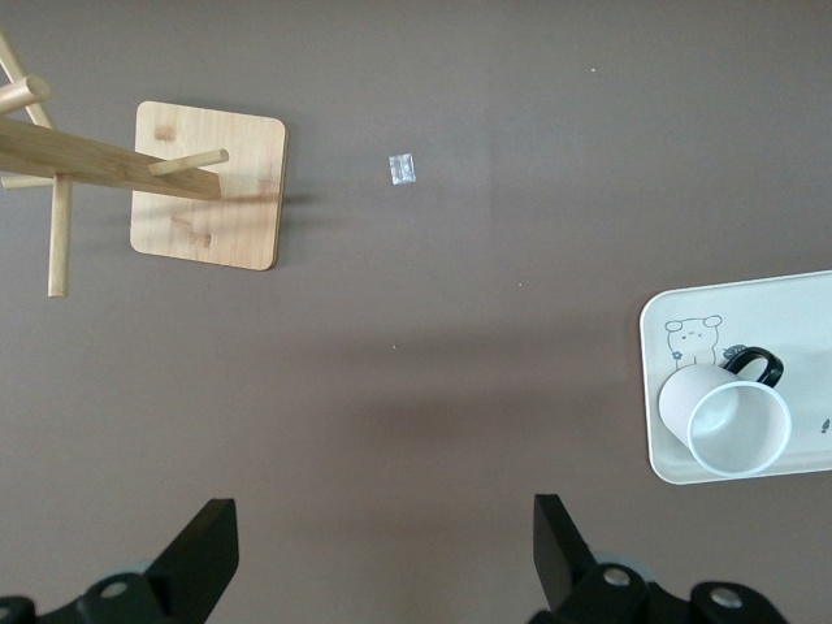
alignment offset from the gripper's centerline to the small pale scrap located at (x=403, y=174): 1 cm to the left, 18 cm up.
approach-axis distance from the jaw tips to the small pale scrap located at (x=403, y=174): 38 cm.
